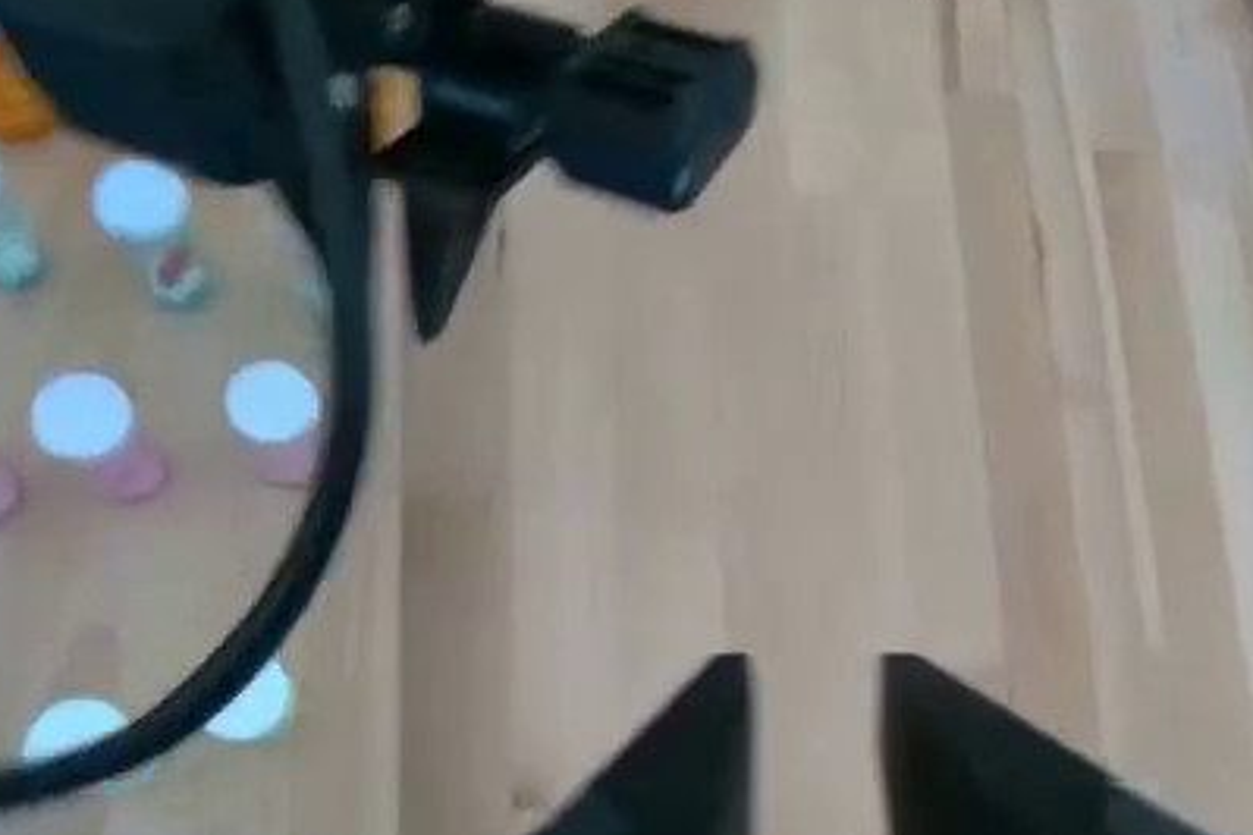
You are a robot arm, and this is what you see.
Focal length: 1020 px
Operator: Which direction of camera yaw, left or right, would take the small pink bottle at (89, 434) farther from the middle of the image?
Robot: Right
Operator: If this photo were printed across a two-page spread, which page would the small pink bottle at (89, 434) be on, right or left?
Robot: Left
